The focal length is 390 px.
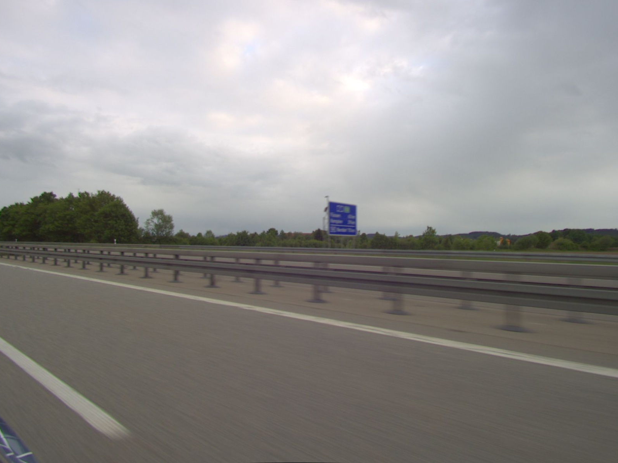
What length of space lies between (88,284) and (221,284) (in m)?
4.22

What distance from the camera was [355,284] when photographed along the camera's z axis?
25.1 feet

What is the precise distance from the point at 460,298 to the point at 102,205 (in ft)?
243

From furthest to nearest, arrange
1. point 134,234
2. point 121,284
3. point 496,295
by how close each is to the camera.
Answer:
point 134,234 → point 121,284 → point 496,295

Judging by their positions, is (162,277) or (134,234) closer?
(162,277)

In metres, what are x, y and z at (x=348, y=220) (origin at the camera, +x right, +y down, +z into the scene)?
(3.13, -0.87, 30.86)

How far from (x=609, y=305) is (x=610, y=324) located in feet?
9.82

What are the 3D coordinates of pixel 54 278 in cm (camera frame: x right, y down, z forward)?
(-941, 169, 1401)

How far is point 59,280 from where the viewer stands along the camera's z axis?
1345 centimetres

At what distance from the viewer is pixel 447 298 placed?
6.43 metres

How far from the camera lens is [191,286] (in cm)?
1186

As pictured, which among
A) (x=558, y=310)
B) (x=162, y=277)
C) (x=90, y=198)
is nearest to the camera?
(x=558, y=310)

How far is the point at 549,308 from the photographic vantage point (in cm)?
561

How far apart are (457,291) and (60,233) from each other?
87399mm

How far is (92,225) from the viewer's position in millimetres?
68382

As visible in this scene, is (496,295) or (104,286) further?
(104,286)

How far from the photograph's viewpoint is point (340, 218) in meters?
30.0

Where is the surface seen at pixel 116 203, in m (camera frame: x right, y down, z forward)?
(-31.52, -4.44, 62.11)

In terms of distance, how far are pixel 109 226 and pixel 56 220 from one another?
2161 cm

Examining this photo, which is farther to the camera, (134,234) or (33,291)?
(134,234)

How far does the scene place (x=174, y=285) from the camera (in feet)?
39.7

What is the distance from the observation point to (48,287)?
11474 mm

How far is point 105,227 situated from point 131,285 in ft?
195
